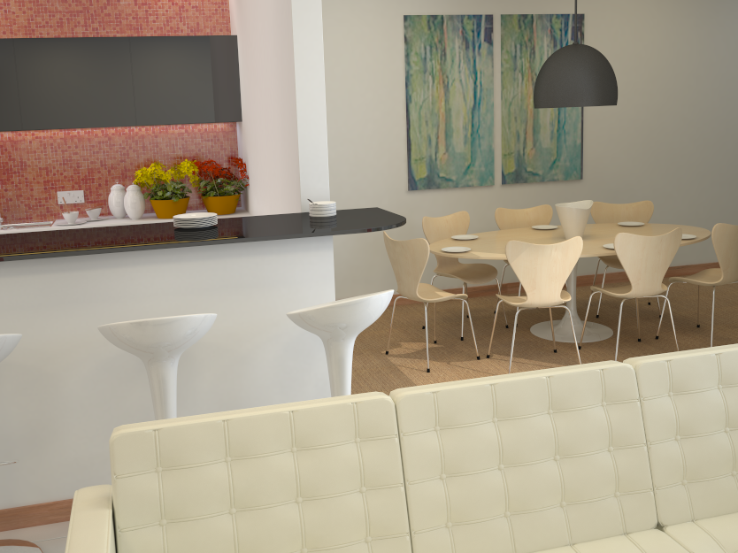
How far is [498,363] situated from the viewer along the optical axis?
543 cm

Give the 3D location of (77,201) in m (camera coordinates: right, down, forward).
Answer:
(-2.32, -0.60, 6.13)

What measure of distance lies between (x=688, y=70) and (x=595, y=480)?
6203 millimetres

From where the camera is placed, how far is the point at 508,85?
6995 mm

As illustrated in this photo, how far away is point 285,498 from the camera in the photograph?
2150mm

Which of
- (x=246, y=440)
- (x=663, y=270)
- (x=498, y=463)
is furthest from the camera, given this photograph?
(x=663, y=270)

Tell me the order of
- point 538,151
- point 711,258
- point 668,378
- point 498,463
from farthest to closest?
point 711,258 → point 538,151 → point 668,378 → point 498,463

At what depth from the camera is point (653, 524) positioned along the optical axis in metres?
2.43

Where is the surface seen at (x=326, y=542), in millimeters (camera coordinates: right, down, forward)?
(-118, 724, 2164)

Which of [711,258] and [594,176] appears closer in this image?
[594,176]

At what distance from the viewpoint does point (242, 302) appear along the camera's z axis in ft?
11.5

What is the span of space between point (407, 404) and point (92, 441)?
5.92 ft

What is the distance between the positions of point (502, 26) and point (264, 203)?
2.97m

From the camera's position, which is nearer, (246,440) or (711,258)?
(246,440)

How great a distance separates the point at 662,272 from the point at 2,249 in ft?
13.2

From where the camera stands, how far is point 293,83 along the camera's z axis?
160 inches

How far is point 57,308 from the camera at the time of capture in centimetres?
328

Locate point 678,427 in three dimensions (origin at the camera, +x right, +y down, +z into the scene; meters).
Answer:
(0.96, 0.47, 2.49)

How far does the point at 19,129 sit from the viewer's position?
5.60 meters

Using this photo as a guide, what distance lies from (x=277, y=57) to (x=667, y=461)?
3.03 m

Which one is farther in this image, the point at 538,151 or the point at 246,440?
the point at 538,151

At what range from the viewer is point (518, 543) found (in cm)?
231

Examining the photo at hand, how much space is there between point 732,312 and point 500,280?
1.95 meters
